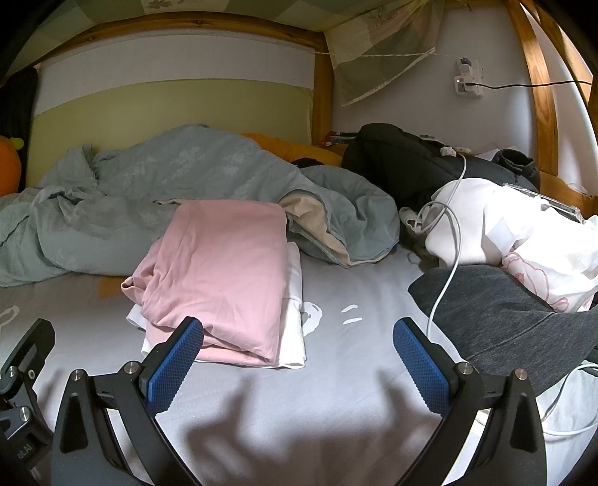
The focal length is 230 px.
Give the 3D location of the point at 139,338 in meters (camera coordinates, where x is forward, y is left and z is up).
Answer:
(0.187, 0.167, -0.091)

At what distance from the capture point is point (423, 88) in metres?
0.556

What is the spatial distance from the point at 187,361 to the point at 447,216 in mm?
340

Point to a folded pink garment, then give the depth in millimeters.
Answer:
[224,273], 205 millimeters

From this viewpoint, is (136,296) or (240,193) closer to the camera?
(136,296)

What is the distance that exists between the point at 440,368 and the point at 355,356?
0.441 feet

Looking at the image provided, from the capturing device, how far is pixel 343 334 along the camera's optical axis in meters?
0.212

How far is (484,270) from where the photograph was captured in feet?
0.695

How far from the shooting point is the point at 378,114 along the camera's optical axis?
76.4 centimetres

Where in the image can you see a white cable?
(459, 243)

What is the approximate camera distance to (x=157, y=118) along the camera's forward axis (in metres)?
0.689

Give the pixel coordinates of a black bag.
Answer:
(404, 161)

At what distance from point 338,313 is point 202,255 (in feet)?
0.508

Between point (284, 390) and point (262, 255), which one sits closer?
point (284, 390)

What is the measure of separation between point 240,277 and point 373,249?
25.9 cm

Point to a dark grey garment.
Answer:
[505, 310]

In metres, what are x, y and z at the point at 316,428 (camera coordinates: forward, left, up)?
(0.124, -0.013, -0.121)

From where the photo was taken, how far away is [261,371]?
17.3 cm

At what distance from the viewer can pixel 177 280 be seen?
0.189 m

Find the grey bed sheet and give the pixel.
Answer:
(336,374)

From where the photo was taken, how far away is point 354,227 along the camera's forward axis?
0.398 metres

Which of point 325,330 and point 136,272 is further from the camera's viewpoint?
point 325,330

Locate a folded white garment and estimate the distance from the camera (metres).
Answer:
(293,299), 0.223 metres
